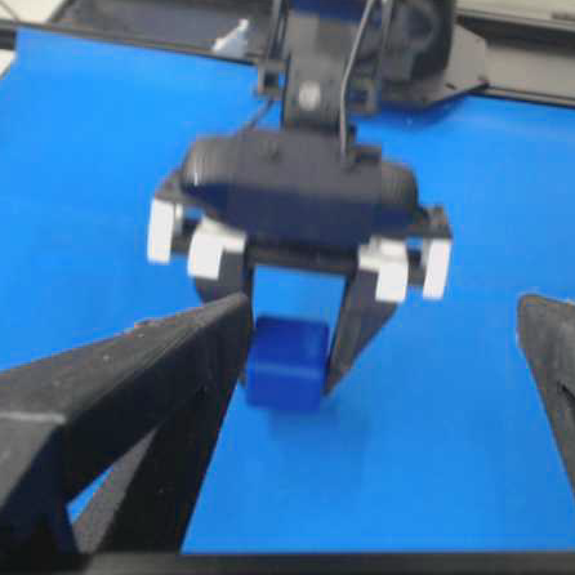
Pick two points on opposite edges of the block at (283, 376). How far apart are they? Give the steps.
Real span ≈ 4.8 cm
Edges: (280, 412), (290, 317)
Apparent span = √((290 - 280)² + (412 - 317)²) = 96 px
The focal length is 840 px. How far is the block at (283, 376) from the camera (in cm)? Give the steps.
Depth = focal length · real span / apparent span = 840 · 4.8 / 96 = 42.0 cm
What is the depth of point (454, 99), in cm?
76.2
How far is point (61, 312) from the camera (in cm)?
50.2
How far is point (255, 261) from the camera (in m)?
0.37
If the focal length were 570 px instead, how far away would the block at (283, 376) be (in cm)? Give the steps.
Depth = focal length · real span / apparent span = 570 · 4.8 / 96 = 28.5 cm
